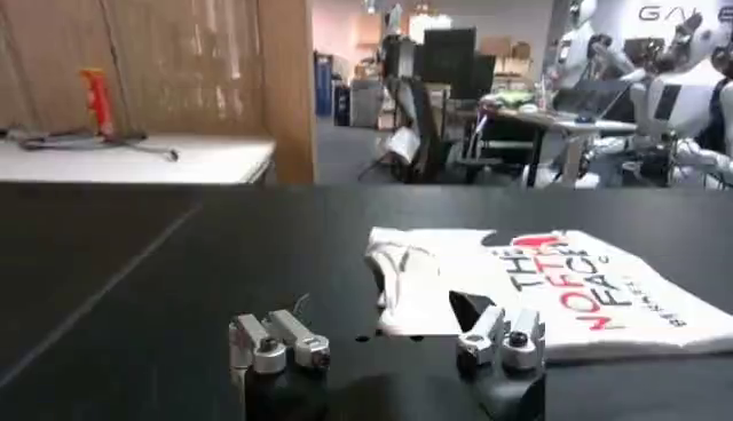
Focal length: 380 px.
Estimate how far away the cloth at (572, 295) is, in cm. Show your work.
Real size: about 32.6 cm
Opposite edges: (382, 293), (699, 298)
Size in the image = sqrt((699 - 382)^2 + (298 - 293)^2) = 317 px
Depth = focal length * real size / size in the image = 380 * 32.6 / 317 = 39.1 cm
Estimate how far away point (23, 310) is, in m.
0.382
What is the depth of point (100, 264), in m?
0.468
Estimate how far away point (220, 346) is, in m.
0.338
